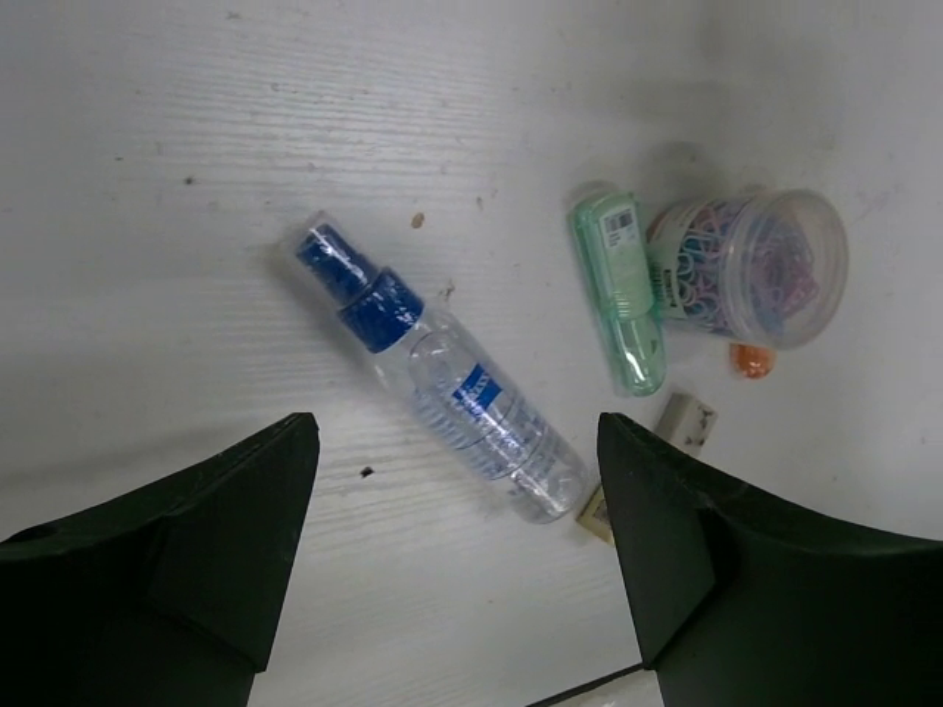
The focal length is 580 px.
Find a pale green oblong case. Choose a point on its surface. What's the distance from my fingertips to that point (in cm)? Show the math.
Where the fingertips would meet: pixel (453, 424), depth ≈ 14.9 cm
Pale green oblong case: pixel (619, 295), depth ≈ 22.5 cm
Forward = object depth − fingertip depth = 22.5 − 14.9 = 7.6 cm
Right of the fingertips ≈ 6.2 cm
Down from the fingertips ≈ -4.2 cm
Distance = √(forward² + right² + down²) = √(7.6² + 6.2² + (-4.2)²) = 10.7 cm
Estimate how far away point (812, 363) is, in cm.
30.5
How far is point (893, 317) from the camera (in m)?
0.332
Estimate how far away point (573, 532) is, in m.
0.249
